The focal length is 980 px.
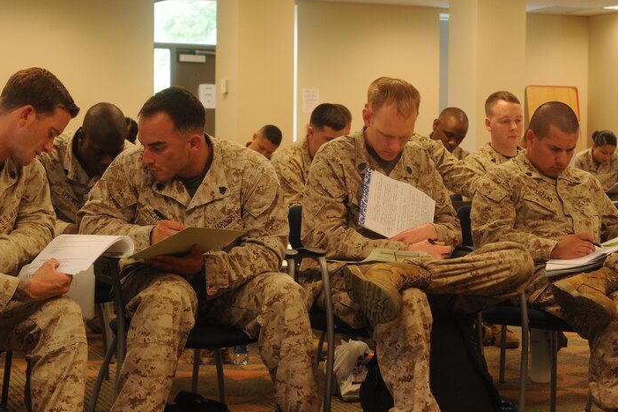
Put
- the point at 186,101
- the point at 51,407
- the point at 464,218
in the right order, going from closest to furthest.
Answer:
the point at 51,407 → the point at 186,101 → the point at 464,218

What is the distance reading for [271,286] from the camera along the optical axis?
3159mm

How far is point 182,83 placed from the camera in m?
13.9

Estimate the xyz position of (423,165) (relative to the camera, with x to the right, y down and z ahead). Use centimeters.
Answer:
(45, -16, 386)

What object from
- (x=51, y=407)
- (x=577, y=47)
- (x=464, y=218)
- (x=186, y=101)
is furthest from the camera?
(x=577, y=47)

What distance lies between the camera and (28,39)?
12.7m

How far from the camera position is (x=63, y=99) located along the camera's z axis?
3.04m

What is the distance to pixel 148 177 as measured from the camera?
334cm

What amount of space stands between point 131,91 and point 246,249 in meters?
10.4

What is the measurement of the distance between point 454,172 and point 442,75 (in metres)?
10.5

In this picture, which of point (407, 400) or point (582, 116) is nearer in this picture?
point (407, 400)

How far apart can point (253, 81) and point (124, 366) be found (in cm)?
692

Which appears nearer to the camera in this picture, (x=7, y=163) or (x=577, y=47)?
(x=7, y=163)

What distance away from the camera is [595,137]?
32.7ft

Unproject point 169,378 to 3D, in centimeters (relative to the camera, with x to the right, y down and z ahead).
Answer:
(-42, 51, 293)

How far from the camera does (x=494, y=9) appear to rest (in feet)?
34.5

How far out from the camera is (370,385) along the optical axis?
329 centimetres

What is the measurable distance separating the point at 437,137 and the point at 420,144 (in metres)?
2.13

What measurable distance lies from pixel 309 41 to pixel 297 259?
10909 mm

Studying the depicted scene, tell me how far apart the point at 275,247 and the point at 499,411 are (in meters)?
0.93

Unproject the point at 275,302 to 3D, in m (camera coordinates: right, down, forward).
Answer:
(-0.11, 0.30, 3.12)

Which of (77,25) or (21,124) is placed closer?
(21,124)

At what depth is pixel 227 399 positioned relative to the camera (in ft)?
14.1
